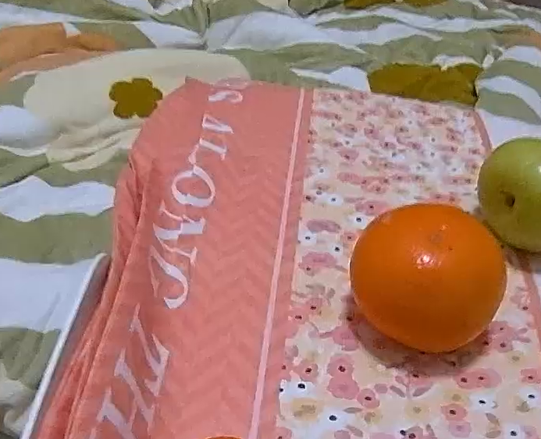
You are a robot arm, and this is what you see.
Input: What's nearer the camera in this picture, the spot at pixel 138,255 or the spot at pixel 7,321?
Output: That would be the spot at pixel 138,255.
Input: Can you estimate how far the spot at pixel 427,65 is from the spot at pixel 96,23? Roughly is fine.
Output: That's roughly 499 millimetres.
Input: Of the spot at pixel 292,129 and the spot at pixel 72,12, which sits deeper in the scene?
Output: It would be the spot at pixel 72,12.
Input: Camera-to-spot at pixel 96,23 range? Roughly is fine.
Output: It's about 854 millimetres away.
Input: At what distance from the camera does the spot at pixel 427,65 appear? Roughly is fine.
Output: 831 millimetres or so.
